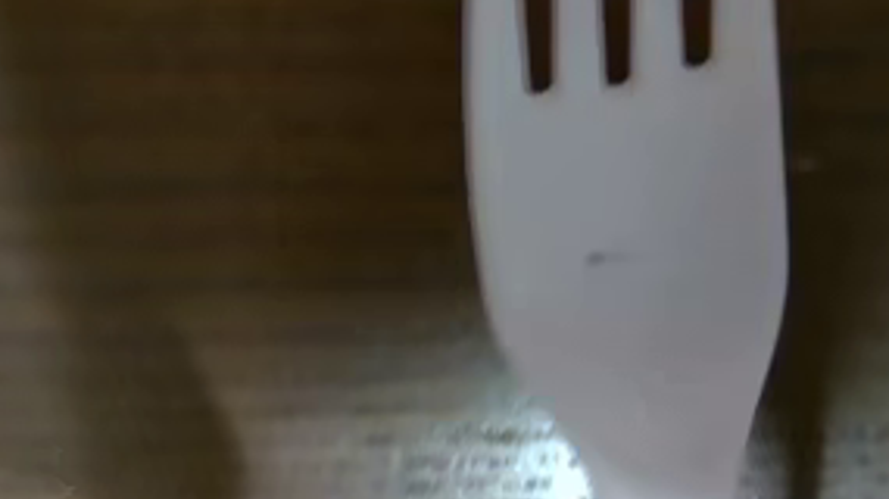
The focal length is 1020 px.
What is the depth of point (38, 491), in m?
0.098
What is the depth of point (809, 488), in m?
0.101
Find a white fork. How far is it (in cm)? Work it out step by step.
Position in the image: (625, 173)
Edges: (485, 299), (784, 283)
Size in pixels = √((784 − 485)² + (299 − 283)²) = 299 px
Real size ≈ 2.6 cm
Distance = focal length × real size ÷ size in pixels = 1020 × 2.6 ÷ 299 = 8.9 cm
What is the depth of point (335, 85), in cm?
8.3
